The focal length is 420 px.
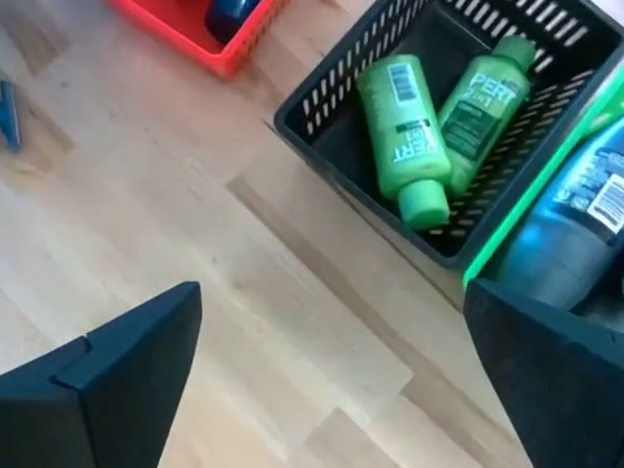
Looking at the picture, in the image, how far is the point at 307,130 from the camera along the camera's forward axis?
0.231 m

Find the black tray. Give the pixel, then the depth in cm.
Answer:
(337, 124), 25.2 cm

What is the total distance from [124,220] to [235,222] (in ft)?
0.214

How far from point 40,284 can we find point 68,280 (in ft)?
0.051

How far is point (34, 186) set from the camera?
24.3 cm

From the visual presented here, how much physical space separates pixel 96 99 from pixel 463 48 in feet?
0.745

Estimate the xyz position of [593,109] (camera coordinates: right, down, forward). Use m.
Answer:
(0.138, -0.061, 0.208)

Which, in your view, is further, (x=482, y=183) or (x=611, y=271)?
(x=482, y=183)

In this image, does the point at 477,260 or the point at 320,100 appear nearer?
the point at 477,260

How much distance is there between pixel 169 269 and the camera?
9.60 inches

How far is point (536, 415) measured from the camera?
3.24 inches

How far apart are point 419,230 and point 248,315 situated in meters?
0.107

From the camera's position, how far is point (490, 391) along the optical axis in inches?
9.83

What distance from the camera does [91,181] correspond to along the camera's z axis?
0.805 ft

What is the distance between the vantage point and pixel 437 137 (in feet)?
0.693

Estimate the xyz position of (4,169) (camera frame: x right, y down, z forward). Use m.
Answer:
(-0.181, -0.038, 0.243)

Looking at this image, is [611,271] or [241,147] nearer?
[611,271]

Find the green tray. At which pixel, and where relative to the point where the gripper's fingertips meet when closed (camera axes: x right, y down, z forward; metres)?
(497,239), offset (0.078, -0.015, 0.088)

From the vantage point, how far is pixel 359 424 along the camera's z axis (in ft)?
0.796
